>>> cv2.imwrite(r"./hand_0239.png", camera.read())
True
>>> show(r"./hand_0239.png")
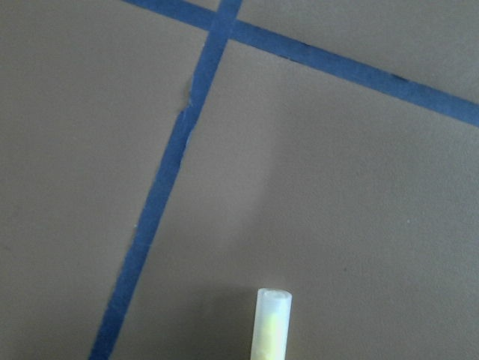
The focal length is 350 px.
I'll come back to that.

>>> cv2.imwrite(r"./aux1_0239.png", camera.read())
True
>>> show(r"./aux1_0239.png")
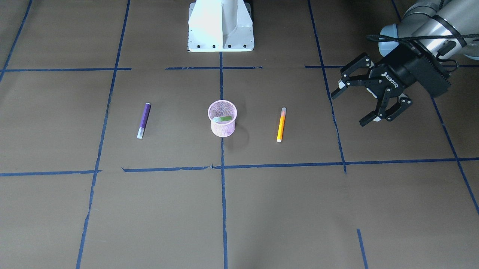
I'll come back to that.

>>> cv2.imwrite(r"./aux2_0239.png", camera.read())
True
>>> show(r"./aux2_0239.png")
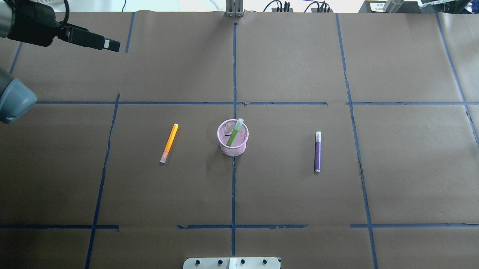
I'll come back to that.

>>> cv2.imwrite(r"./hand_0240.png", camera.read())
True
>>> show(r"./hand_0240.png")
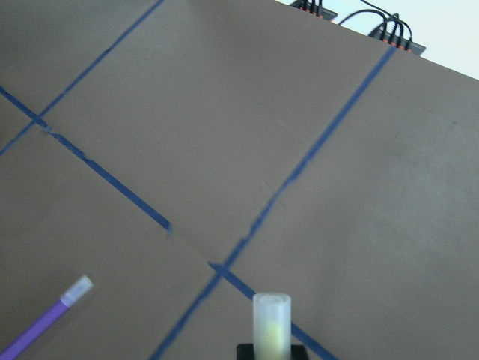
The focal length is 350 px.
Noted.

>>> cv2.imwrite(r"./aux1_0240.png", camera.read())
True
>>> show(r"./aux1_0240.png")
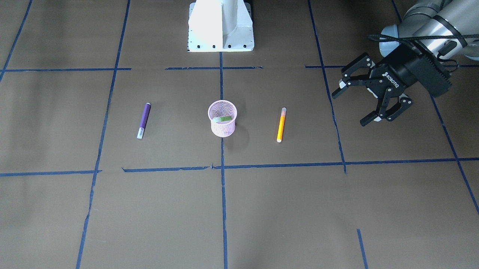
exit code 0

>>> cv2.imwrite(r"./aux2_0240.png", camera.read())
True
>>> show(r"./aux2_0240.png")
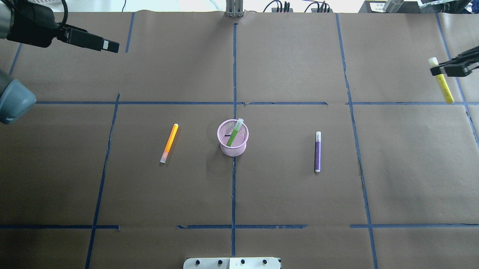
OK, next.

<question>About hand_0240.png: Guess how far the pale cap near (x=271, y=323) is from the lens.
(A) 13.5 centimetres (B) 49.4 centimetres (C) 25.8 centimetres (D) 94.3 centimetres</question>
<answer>A</answer>
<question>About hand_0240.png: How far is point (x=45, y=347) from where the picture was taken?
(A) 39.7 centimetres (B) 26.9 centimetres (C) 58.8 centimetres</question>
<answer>A</answer>
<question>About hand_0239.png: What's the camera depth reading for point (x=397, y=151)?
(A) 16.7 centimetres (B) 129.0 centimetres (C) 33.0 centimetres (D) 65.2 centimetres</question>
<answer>A</answer>
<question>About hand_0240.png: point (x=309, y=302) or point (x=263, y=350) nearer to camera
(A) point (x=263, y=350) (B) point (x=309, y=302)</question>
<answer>A</answer>
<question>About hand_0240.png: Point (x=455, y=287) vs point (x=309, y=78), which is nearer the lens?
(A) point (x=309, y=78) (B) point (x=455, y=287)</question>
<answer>B</answer>
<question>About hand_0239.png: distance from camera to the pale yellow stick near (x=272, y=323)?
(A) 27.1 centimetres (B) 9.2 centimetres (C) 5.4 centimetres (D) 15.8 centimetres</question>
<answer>D</answer>
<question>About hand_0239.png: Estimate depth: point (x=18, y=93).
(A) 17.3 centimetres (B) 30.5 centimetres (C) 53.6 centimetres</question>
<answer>A</answer>
